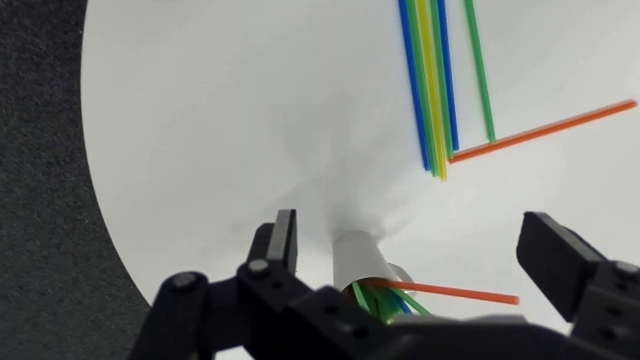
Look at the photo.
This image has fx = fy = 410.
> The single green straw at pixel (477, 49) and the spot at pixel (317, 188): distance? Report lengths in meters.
0.257 m
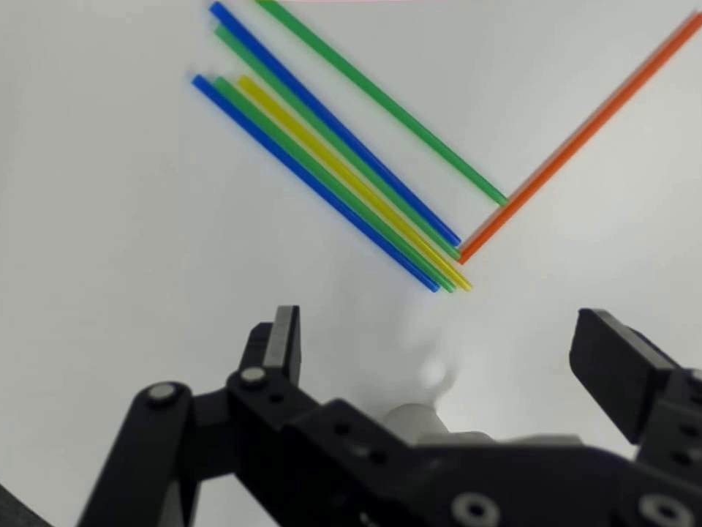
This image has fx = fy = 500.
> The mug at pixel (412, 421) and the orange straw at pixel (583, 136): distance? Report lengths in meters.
0.285 m
